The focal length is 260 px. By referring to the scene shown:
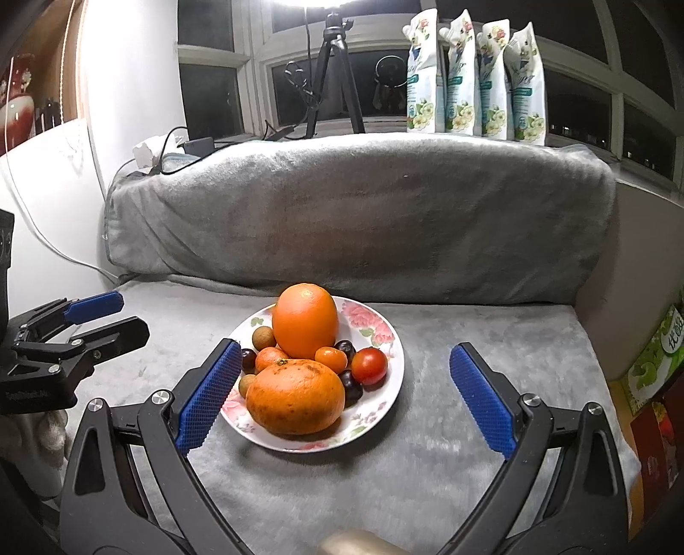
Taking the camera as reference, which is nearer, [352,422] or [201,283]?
[352,422]

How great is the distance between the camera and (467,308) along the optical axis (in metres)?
0.293

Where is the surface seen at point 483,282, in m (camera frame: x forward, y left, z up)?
(0.279, -0.163, -0.015)

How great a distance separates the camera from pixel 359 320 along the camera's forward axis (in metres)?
0.272

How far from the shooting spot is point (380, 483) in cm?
14.7

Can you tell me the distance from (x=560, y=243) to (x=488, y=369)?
0.250 m

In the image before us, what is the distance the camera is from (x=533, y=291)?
0.264 metres

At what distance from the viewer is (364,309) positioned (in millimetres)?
275

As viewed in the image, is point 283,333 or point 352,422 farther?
point 283,333

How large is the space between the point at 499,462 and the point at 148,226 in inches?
22.54

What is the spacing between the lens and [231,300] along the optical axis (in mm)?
360

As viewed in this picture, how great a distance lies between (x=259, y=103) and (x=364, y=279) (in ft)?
3.197

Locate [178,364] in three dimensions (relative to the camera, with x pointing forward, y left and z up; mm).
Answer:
(259, 201, -115)

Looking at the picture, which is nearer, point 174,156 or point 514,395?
point 514,395

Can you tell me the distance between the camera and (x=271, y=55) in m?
0.761

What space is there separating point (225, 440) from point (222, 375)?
0.513 ft

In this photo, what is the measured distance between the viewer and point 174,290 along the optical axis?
1.295 ft
